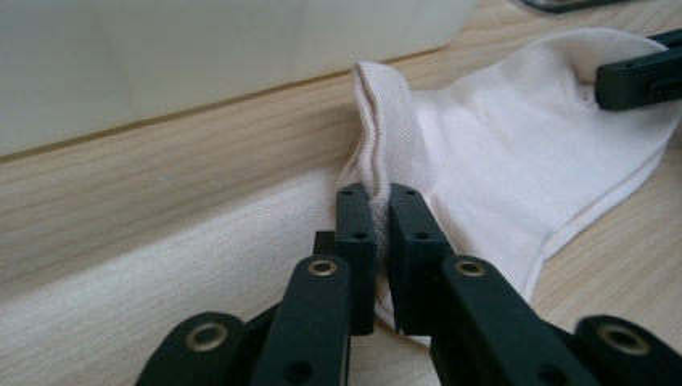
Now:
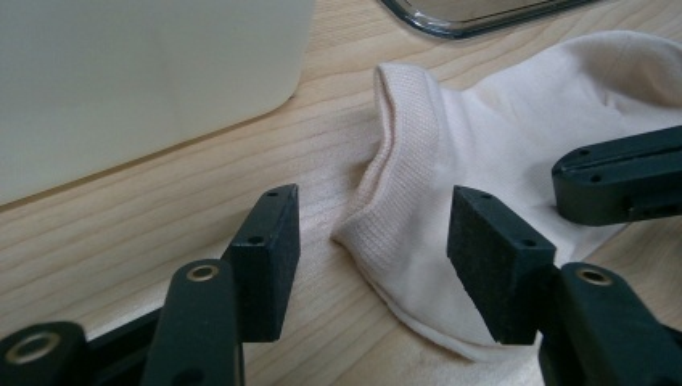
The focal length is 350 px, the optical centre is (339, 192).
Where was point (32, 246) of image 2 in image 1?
[319, 109]
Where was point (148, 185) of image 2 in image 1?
hidden
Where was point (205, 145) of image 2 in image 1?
[401, 64]
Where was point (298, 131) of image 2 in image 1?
[457, 63]
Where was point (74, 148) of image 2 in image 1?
[355, 45]
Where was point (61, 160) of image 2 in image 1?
[345, 52]
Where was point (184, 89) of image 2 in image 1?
[420, 14]
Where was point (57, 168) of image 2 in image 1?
[339, 58]
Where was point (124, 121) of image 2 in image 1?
[385, 31]
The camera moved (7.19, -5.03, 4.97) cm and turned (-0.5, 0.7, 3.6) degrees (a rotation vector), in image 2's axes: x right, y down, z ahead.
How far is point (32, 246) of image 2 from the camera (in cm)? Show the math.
In image 1: (319, 109)
Lens distortion: small
With the camera's turn undone = (319, 109) rotated by (0.5, -0.7, -3.6) degrees = (309, 107)
Shift in x = 309 - 32 = 277 px
Pixels from centre = 309 - 339 = -30 px
Depth = (focal length * move right - pixels from centre * move ahead) / shift = (350 * 7.19 - (-30) * 4.97) / 277 = (2516.5 - (-149.1)) / 277 = 2665.6 / 277 = 9.6 cm
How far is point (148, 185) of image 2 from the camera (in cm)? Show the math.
In image 1: hidden, so can't triangulate
Depth by eye: about 11.1 cm
